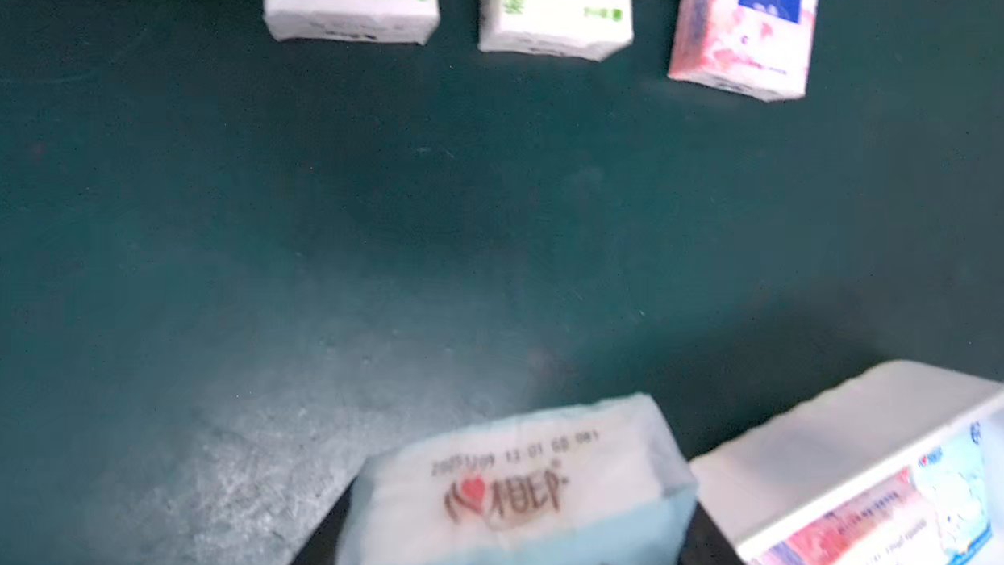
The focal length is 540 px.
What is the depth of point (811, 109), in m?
0.257
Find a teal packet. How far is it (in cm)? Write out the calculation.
Location: (514, 526)
Opposite edges: (338, 548), (680, 548)
Span in pixels = 680 − 338 = 342 px
Actual span ≈ 4.5 cm
Distance = focal length × actual span ÷ span in pixels = 540 × 4.5 ÷ 342 = 7.1 cm
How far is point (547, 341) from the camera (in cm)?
22.2
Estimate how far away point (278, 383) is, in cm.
19.3
